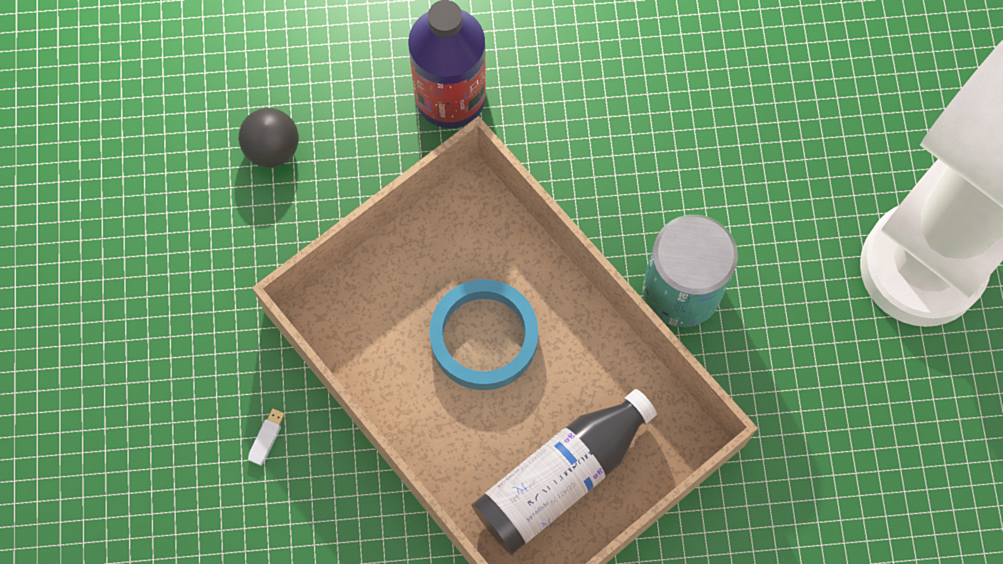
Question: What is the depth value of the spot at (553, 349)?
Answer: 1.44 m

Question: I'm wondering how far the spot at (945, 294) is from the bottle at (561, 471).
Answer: 0.39 m

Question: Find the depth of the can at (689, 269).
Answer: 1.35 m

